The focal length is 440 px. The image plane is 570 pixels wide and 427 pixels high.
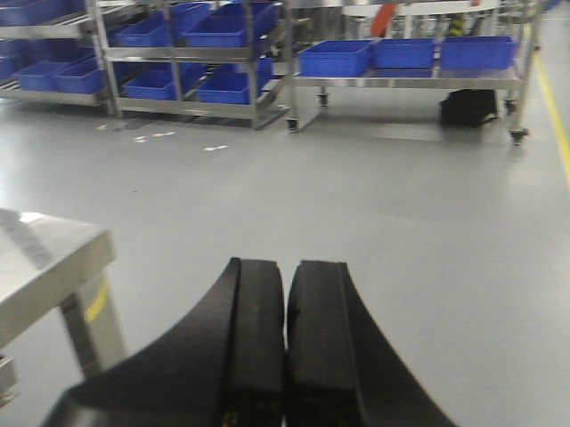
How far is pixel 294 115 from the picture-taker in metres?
3.132

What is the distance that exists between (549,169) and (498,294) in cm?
115.6

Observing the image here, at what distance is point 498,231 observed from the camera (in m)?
1.785

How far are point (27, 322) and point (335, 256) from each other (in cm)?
137.9

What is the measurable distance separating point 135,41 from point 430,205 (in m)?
2.607

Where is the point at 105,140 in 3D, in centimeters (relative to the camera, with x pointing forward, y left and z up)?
(328.6, 122.6, 39.3)

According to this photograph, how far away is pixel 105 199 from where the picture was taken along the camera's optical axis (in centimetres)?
239.0

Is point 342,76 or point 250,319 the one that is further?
point 342,76

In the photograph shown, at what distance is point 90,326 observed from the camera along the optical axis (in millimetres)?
535

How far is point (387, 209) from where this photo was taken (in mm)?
2019

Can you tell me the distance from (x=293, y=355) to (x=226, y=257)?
173.0 cm

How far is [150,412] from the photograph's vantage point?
0.063m

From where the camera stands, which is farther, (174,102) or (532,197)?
(174,102)

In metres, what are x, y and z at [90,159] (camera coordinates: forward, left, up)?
(2.942, 1.197, 0.222)

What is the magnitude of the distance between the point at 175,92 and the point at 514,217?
263.6cm

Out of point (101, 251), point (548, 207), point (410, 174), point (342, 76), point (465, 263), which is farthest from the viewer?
point (342, 76)

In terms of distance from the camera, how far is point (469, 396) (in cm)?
112.1

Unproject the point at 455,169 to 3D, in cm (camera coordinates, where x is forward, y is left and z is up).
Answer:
(234.8, -97.9, 12.6)

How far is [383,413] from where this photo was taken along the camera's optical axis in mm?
68

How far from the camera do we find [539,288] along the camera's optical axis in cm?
145.8

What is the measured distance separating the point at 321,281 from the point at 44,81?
4430mm

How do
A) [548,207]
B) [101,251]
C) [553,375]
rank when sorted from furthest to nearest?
[548,207] > [553,375] > [101,251]

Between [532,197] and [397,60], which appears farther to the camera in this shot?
[397,60]
